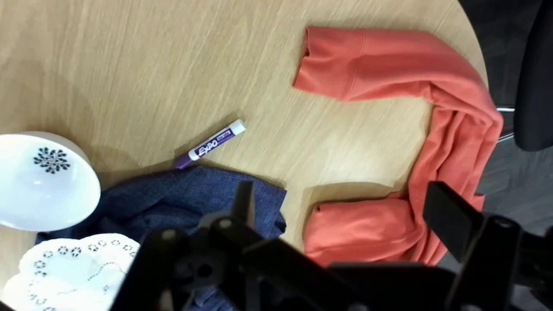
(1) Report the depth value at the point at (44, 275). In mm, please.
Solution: 428 millimetres
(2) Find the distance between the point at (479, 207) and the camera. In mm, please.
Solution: 599 millimetres
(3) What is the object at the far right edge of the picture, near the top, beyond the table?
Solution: Part of a black chair, it seems
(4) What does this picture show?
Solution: A robot gripper is over a round wooden table holding a coral-red garment, a dark blue cloth, a marker and white dishes with dark patterns.
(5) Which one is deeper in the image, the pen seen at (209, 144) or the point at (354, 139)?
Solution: the point at (354, 139)
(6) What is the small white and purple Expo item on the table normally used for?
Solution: Writing on a whiteboard
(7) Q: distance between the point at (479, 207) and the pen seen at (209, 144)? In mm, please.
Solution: 511 millimetres
